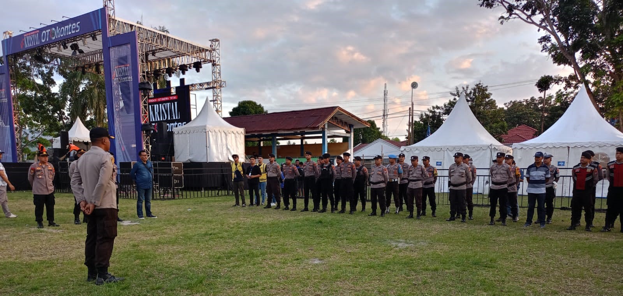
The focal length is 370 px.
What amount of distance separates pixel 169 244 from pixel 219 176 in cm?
1154

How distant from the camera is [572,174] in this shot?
810 centimetres

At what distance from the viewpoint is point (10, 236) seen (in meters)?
7.09

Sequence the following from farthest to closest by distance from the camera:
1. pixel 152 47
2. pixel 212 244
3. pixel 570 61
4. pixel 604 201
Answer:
pixel 152 47, pixel 570 61, pixel 604 201, pixel 212 244

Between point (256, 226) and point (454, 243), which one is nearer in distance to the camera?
point (454, 243)

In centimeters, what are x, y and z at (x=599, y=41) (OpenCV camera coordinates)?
(1404, -520, 1795)

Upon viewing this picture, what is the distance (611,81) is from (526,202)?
1211cm

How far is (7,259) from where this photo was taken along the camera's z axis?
17.9 ft

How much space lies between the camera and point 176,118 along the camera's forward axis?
2195cm

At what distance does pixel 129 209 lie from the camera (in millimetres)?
10891

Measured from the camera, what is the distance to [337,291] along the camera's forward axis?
409cm

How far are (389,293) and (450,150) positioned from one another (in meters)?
13.8

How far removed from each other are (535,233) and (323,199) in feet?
17.6

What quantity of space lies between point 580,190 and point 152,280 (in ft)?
27.4

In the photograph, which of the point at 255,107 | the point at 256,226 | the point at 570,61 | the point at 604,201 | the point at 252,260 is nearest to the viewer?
the point at 252,260

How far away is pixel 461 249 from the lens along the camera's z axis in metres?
5.98

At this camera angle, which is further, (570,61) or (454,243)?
(570,61)

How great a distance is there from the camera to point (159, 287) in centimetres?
421

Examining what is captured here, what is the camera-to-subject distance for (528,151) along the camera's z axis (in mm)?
15164

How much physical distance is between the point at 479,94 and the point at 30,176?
3007cm

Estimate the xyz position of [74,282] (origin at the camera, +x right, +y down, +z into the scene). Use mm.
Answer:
(-2831, 1607, 4398)

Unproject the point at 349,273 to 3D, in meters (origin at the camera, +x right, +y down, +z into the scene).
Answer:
(0.48, 1.60, 4.71)
